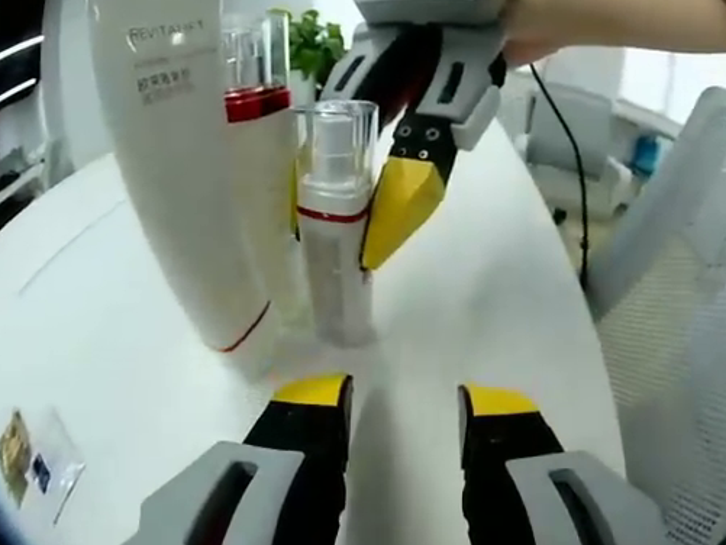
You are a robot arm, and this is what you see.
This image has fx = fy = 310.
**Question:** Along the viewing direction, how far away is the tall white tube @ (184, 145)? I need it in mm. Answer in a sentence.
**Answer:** The scene depth at the tall white tube @ (184, 145) is 85 millimeters.

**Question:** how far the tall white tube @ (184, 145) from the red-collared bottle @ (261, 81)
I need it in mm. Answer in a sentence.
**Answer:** The vector from the tall white tube @ (184, 145) to the red-collared bottle @ (261, 81) has a length of 53 millimeters.

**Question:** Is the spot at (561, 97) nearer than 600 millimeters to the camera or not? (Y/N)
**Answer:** N

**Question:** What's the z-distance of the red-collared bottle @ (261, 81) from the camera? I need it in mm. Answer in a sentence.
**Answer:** From the viewpoint of this photo, the red-collared bottle @ (261, 81) is 114 millimeters away.

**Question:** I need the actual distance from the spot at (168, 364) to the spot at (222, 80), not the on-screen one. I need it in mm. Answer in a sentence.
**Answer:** The vector from the spot at (168, 364) to the spot at (222, 80) has a length of 159 millimeters.

